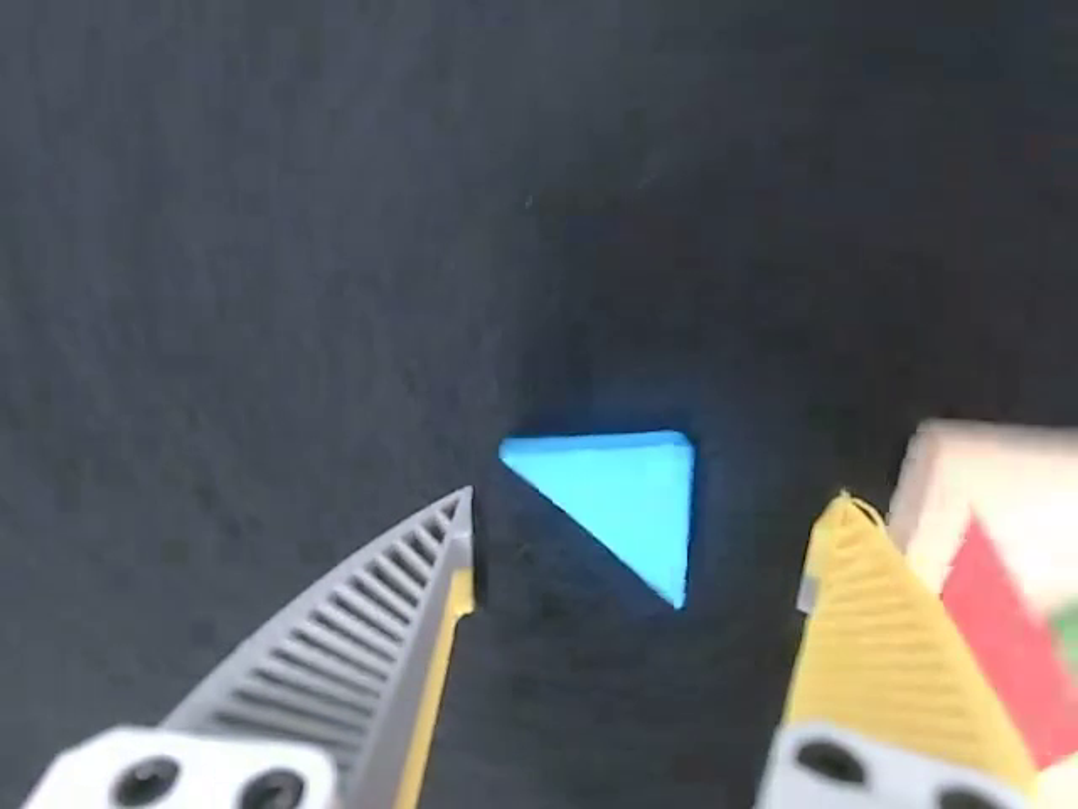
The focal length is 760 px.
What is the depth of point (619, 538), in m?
0.136
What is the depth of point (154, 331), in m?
0.128
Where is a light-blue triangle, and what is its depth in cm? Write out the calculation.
Pixel: (615, 504)
Edge pixels: (586, 531), (672, 430)
Size in the image = sqrt((672 - 586)^2 + (531 - 430)^2) = 133 px
Physical size ≈ 2.3 cm
Distance from the camera = focal length * physical size / size in the image = 760 * 2.3 / 133 = 13.1 cm
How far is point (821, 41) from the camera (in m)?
0.112
